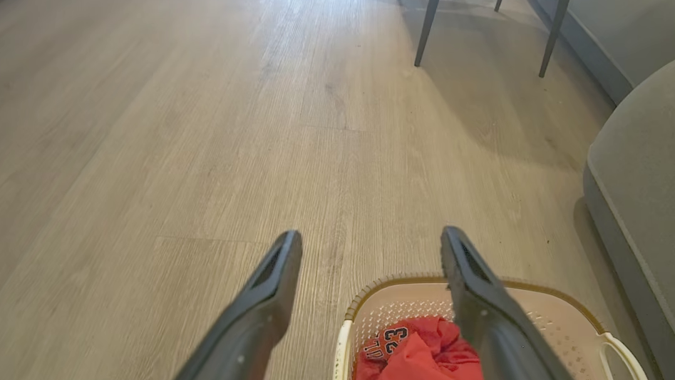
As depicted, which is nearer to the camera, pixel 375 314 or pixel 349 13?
pixel 375 314

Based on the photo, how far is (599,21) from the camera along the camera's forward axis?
3.074ft

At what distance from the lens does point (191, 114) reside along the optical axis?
0.833 meters

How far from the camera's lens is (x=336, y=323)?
0.511 metres

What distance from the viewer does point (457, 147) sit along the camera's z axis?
780 mm

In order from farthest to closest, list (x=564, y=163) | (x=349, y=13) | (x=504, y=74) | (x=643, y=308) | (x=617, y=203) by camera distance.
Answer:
1. (x=349, y=13)
2. (x=504, y=74)
3. (x=564, y=163)
4. (x=617, y=203)
5. (x=643, y=308)

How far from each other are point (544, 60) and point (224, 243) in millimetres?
1014

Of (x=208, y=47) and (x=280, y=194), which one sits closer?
(x=280, y=194)

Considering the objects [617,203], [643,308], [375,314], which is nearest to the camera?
[375,314]

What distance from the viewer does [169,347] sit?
1.593ft

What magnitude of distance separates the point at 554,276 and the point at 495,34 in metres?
0.960

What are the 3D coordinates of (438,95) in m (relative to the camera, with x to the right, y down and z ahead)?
(0.270, -0.258, 0.916)

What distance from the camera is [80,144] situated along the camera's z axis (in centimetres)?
76.2

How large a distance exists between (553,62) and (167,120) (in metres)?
1.156

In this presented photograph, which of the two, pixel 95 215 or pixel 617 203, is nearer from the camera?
pixel 617 203

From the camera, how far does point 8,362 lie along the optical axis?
48.1cm

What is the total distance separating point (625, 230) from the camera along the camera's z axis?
480mm

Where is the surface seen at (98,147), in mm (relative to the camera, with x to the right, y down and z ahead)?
(-484, -87, 757)

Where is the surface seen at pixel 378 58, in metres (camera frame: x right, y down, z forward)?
(0.122, -0.392, 1.029)

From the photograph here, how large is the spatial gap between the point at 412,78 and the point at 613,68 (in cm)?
56.5

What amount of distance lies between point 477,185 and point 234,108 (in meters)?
0.583

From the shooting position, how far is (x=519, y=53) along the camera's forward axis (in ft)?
3.614

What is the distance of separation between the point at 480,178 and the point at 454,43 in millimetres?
614
